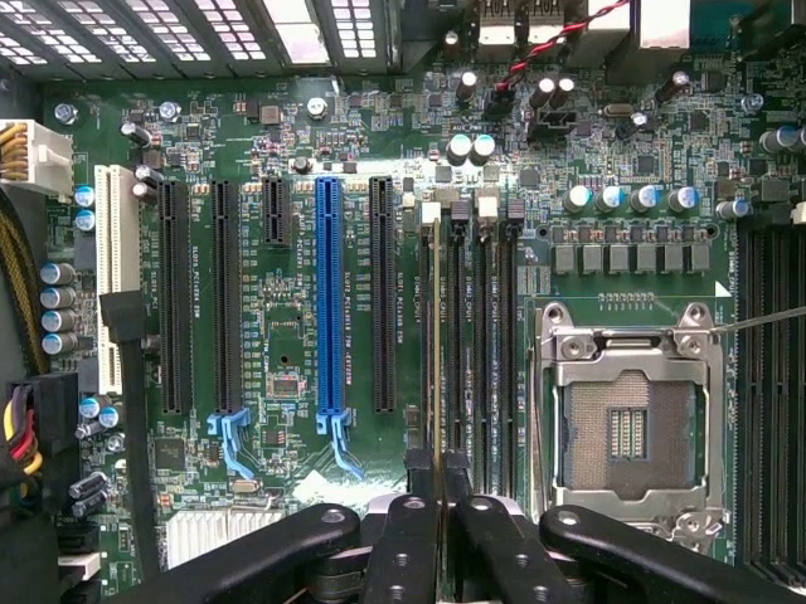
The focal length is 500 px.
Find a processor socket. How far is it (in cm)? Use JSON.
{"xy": [636, 393], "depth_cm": 19.2}
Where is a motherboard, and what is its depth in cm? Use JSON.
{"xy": [384, 267], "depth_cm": 19.2}
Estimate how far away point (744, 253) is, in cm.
19.2
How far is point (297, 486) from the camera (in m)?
0.197
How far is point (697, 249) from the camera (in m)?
0.187
